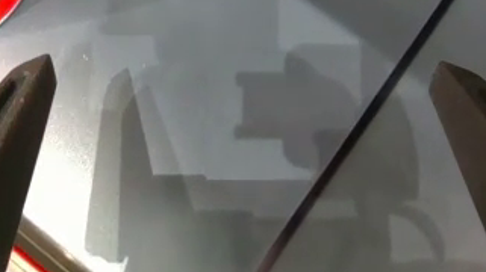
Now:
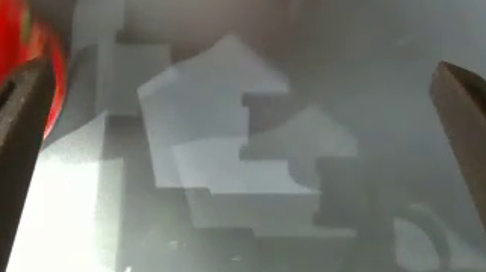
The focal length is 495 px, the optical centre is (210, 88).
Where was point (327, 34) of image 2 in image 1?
out of view
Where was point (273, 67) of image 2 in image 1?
out of view
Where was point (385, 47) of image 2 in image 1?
out of view
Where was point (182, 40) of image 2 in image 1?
out of view
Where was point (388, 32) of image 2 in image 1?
out of view
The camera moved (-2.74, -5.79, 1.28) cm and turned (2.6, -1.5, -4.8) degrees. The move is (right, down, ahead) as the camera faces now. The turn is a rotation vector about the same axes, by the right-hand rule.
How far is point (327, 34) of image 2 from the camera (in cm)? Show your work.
In image 1: out of view, so can't triangulate
Depth ≈ 18.0 cm
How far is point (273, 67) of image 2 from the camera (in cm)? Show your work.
In image 1: out of view, so can't triangulate
Depth ≈ 17.5 cm
